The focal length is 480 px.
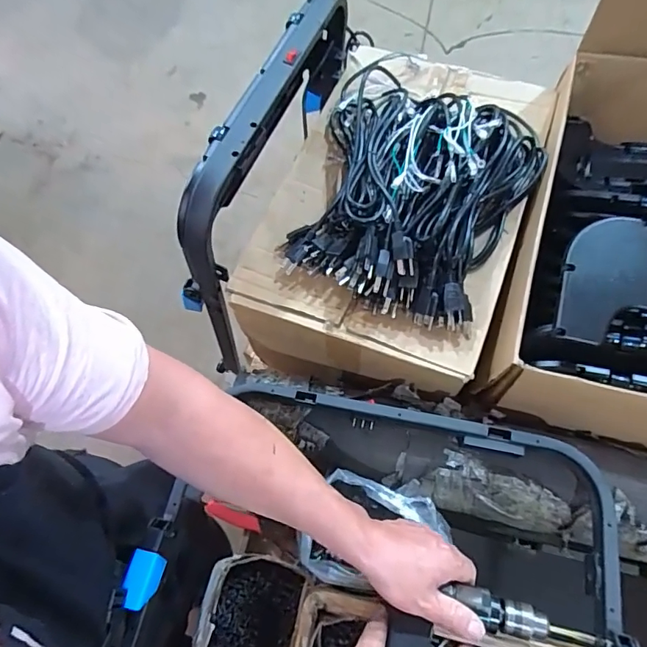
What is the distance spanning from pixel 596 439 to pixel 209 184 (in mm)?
591

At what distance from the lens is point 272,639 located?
676mm

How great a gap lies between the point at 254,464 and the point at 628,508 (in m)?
0.434

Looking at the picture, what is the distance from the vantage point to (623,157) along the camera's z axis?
2.623 ft

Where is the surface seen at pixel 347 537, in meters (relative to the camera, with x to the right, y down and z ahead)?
(0.023, 0.209, 0.469)

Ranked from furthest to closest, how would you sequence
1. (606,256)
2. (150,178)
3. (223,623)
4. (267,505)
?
(150,178) > (223,623) > (606,256) > (267,505)

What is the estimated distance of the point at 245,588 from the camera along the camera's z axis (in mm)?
691

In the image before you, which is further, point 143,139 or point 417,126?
point 143,139

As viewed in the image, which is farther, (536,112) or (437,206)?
(536,112)

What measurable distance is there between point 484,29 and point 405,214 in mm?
2202

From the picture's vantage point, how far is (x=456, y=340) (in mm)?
609

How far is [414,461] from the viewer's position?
60.8 cm

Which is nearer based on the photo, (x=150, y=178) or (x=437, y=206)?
(x=437, y=206)

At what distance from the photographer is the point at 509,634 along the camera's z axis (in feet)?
1.676

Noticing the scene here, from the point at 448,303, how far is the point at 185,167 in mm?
1801

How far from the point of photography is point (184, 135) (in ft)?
7.203

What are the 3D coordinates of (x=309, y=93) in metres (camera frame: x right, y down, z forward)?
(-0.027, -0.453, 0.944)

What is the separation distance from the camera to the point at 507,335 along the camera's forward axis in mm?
567

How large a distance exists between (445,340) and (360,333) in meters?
0.109

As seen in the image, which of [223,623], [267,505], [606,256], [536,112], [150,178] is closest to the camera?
[267,505]

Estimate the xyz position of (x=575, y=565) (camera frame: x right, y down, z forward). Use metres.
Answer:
(0.389, 0.374, 0.740)

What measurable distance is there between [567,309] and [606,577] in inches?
11.32

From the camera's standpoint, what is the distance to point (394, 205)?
0.624 m
